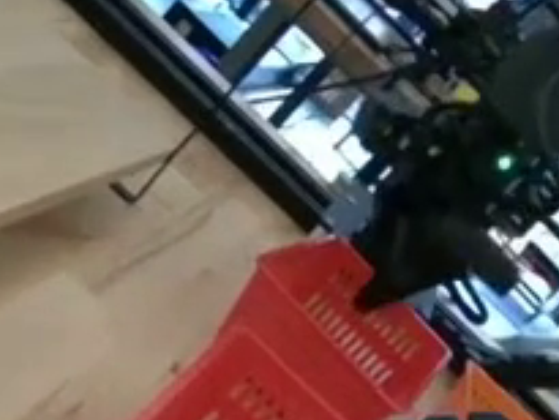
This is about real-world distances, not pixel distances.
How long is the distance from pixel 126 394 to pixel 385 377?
21.2cm

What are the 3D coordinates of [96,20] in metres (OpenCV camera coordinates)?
(-0.147, -0.154, 0.770)

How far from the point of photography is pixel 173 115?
0.744m

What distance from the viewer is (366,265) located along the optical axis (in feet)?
1.911

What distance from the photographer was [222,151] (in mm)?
766

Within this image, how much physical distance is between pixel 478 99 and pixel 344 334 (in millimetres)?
171

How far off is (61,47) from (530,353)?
0.492m

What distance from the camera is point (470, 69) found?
523 millimetres

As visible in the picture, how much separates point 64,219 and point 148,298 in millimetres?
61

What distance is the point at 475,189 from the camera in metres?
0.530

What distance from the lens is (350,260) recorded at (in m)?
0.572

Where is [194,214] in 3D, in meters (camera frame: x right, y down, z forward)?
(-0.056, 0.004, 0.621)

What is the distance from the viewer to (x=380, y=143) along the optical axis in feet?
1.870

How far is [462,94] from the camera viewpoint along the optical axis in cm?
54.2

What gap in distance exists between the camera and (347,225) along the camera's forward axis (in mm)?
757

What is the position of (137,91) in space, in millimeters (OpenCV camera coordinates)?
(-109, -92, 729)
